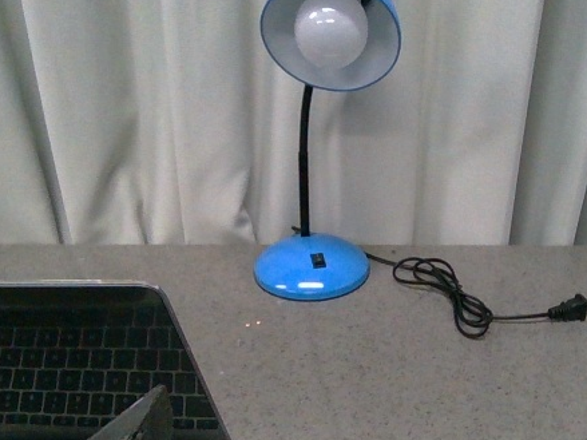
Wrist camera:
- To switch this shot from landscape to portrait, suppose you rotate it a quarter turn to the left, counterclockwise. Would the blue desk lamp @ column 329, row 23 then sit below or above the laptop @ column 23, row 368?
- above
- If you had to point to where the laptop @ column 23, row 368 is, would you point right or left of centre?
- left
